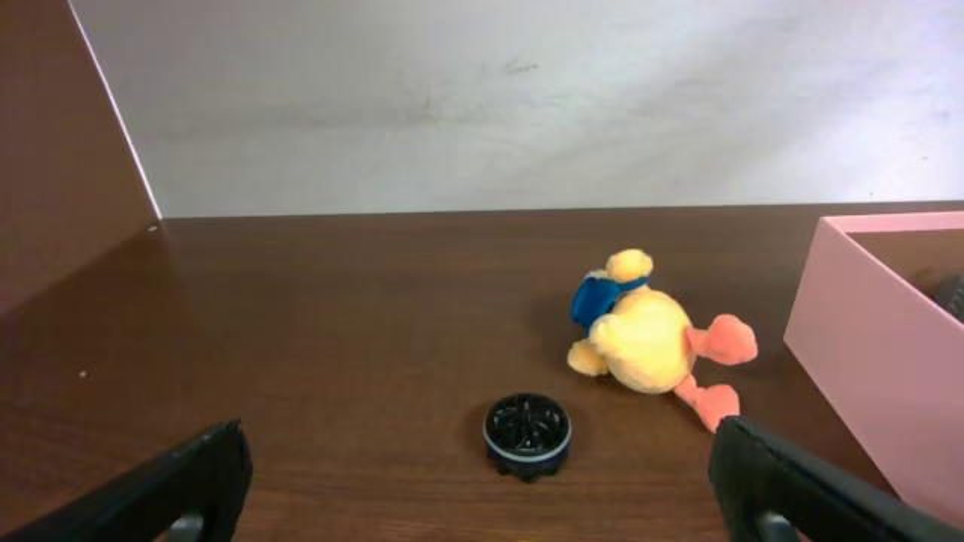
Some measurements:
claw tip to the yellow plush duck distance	0.233 m.
